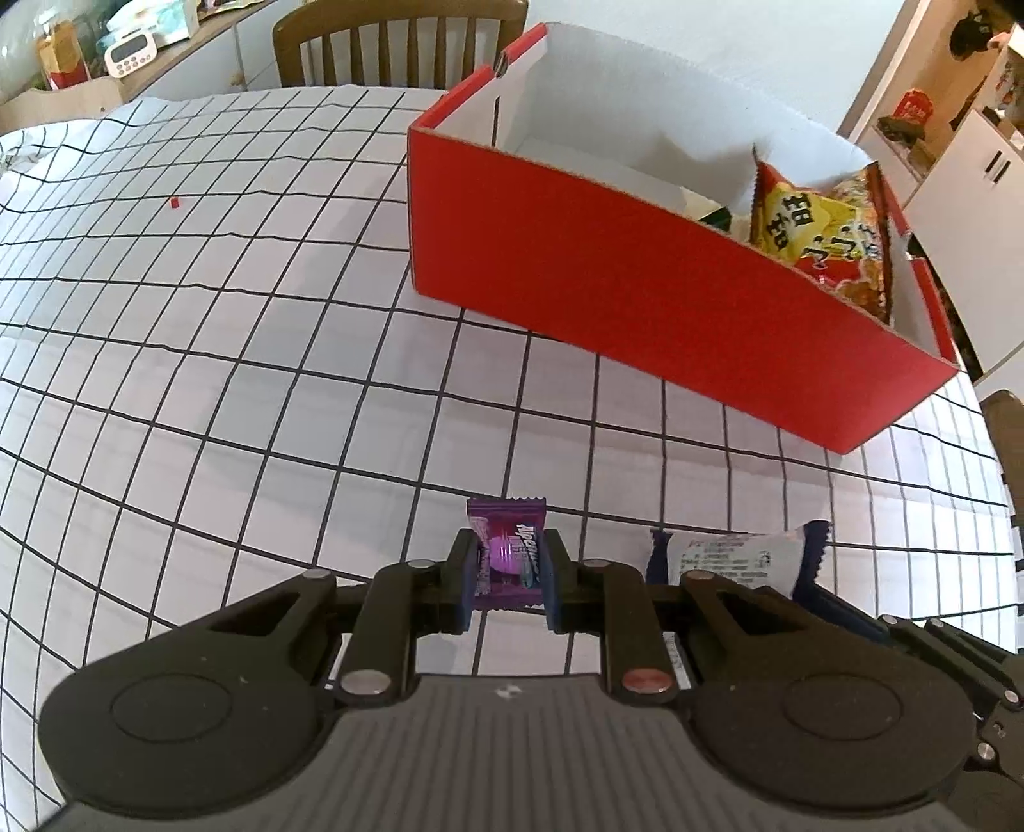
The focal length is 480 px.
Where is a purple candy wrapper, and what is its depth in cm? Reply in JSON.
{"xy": [510, 527], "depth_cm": 15.8}
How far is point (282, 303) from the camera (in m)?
0.245
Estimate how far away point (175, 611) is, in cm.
16.6
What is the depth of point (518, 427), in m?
0.227
